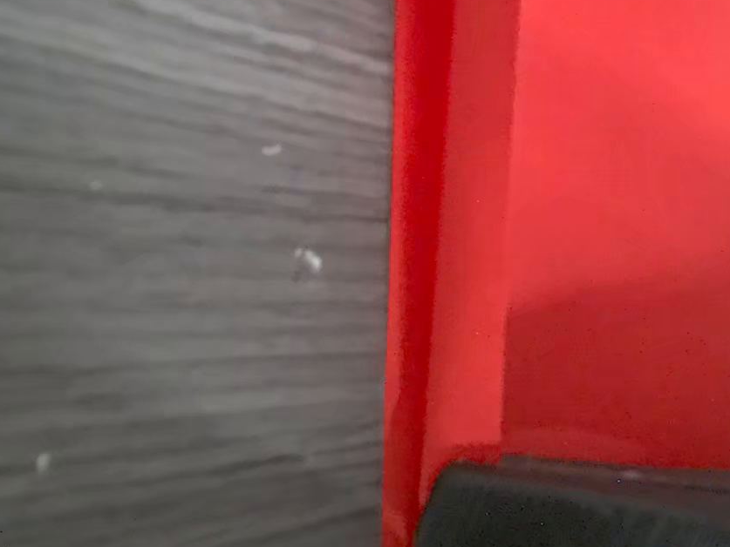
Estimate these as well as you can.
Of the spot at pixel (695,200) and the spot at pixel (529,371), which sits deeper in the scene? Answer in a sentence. The spot at pixel (695,200) sits farther back.
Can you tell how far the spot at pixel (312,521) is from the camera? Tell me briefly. About 79 mm from the camera.
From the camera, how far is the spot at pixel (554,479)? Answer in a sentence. It's 71 mm away.
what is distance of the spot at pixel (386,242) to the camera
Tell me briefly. 83 mm or so.
